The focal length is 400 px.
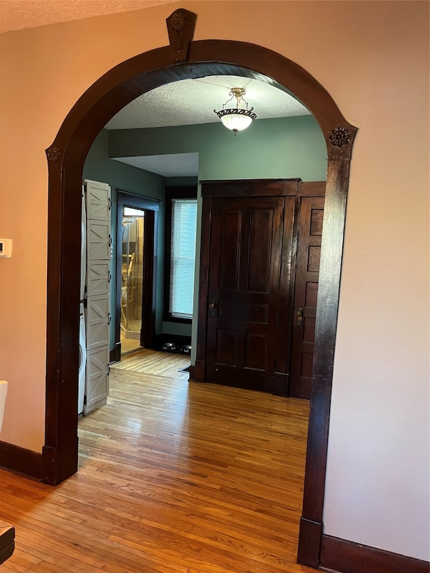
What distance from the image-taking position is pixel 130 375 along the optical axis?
193 inches

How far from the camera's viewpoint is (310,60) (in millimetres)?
1864

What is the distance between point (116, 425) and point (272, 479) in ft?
4.74

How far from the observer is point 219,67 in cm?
209

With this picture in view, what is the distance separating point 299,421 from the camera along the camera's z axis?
3.72m

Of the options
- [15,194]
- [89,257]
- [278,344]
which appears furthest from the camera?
[278,344]

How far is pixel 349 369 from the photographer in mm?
1896

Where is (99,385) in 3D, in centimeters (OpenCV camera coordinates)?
(-110, 94, 381)

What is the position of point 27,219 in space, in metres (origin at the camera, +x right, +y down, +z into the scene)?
(-1.20, -0.43, 2.58)

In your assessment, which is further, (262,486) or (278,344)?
(278,344)

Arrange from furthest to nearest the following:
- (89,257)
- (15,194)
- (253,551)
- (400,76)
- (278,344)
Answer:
(278,344) > (89,257) > (15,194) > (253,551) > (400,76)

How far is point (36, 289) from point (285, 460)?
2.16 metres

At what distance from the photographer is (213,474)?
2787 millimetres

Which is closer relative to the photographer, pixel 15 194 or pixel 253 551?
pixel 253 551

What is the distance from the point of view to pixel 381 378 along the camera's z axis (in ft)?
6.03

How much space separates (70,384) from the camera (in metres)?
2.64

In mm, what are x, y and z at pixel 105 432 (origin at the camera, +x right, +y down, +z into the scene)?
(-906, 1216, 3338)

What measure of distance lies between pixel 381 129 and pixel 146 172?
14.9 ft

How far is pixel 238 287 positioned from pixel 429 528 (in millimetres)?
2989

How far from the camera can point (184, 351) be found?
6062mm

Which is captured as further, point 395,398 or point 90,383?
point 90,383

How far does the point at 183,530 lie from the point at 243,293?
104 inches

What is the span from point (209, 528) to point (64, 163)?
2.28 metres
